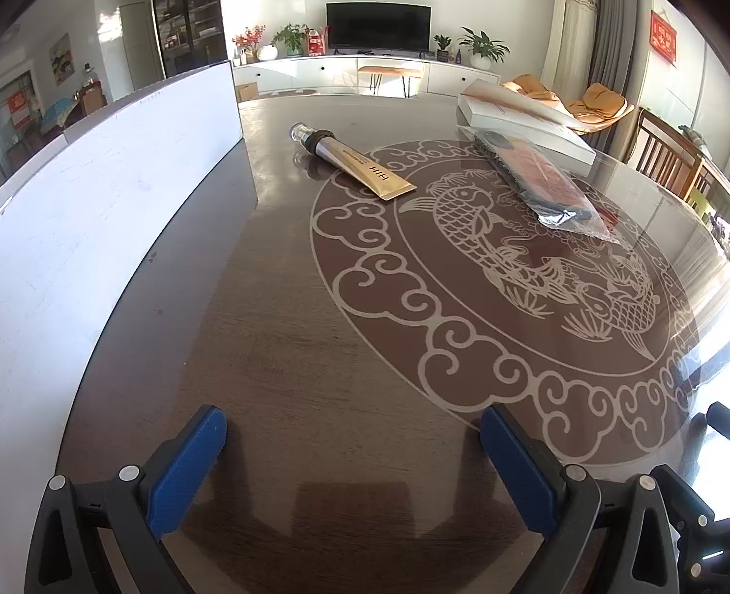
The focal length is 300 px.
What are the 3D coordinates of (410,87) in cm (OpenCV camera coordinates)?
(40.9, -180.2, 212.5)

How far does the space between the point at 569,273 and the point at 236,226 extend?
0.23 metres

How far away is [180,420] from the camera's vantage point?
10.6 centimetres

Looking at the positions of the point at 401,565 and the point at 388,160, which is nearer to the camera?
the point at 401,565

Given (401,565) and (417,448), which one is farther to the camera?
(417,448)

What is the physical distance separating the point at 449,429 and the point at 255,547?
9.0cm

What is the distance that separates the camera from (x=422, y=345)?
135 mm

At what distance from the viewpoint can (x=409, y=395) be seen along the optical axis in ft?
0.39

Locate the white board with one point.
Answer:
[88,212]

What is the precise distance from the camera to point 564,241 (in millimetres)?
195

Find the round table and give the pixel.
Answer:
(309, 325)

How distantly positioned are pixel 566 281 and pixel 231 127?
34.6cm

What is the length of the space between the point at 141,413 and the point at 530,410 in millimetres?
180

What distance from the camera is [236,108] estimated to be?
0.27 m

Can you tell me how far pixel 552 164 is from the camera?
264 mm

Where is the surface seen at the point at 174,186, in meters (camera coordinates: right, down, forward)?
(-0.150, -0.092, 0.196)

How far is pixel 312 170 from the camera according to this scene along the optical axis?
0.24m

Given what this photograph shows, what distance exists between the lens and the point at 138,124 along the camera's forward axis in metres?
0.14
